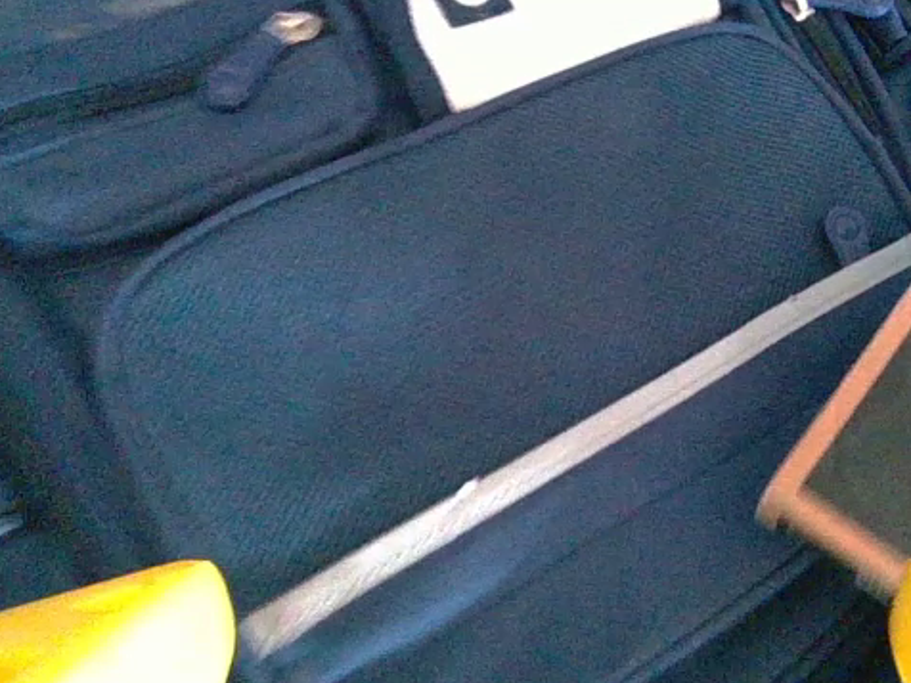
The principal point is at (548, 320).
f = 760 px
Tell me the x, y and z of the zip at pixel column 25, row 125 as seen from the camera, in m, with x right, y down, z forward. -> (-0.137, -0.051, 0.195)
